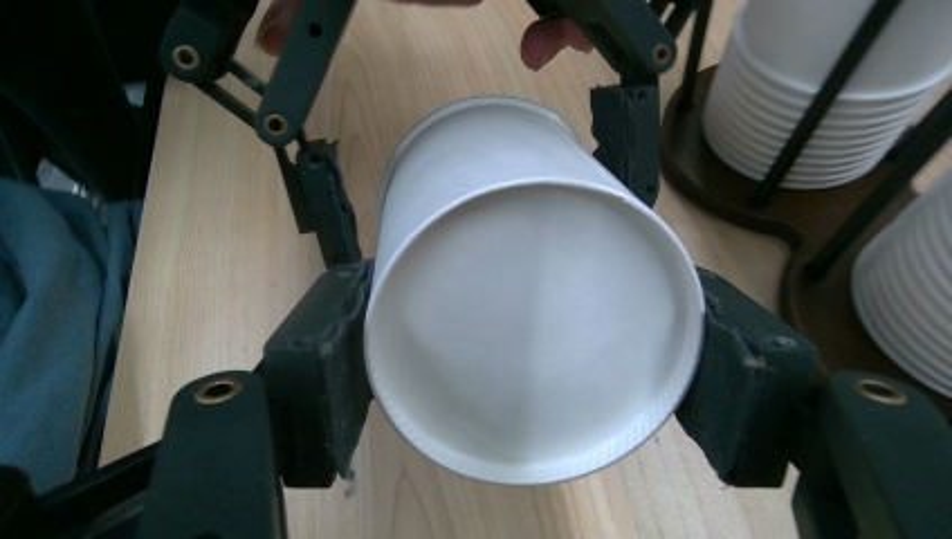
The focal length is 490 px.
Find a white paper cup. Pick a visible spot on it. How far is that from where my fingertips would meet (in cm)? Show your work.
Where the fingertips would meet: at (513, 297), depth ≈ 11.2 cm
White paper cup: at (537, 308), depth ≈ 7.9 cm
Forward = object depth - fingertip depth = 7.9 - 11.2 = -3.3 cm
Right of the fingertips ≈ 0.1 cm
Down from the fingertips ≈ 0.0 cm
Straight-line distance = √(forward² + right² + down²) = √((-3.3)² + 0.1² + 0.0²) = 3.3 cm
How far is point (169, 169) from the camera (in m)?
0.288
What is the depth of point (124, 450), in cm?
20.2
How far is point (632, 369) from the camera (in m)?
0.083
